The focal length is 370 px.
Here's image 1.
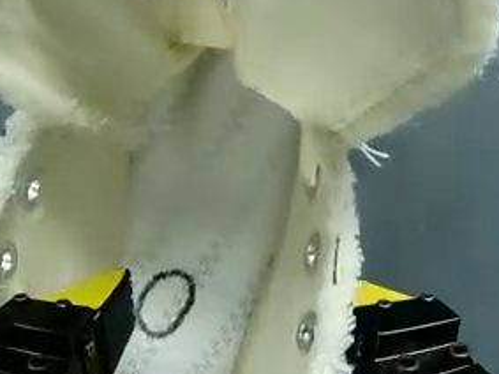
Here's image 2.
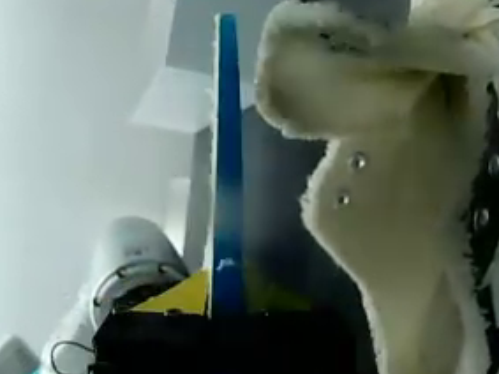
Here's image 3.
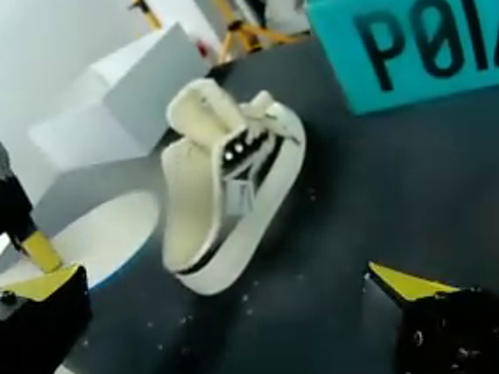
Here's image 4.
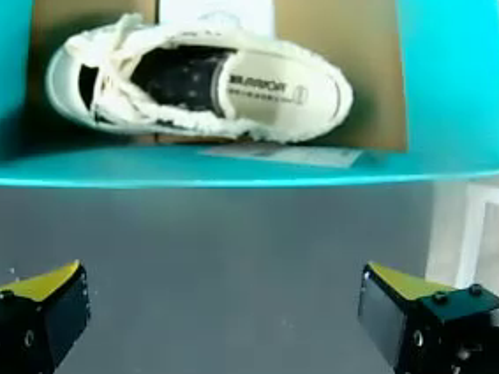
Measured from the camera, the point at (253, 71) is 291 millimeters away.
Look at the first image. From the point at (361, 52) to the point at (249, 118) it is 110 millimeters.
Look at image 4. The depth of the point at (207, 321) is 370 millimeters.
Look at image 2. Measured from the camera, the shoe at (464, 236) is 103 millimeters away.
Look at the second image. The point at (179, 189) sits 1433 millimeters from the camera.
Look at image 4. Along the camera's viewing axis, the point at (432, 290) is 96 millimeters out.
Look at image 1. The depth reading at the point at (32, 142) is 67 millimeters.
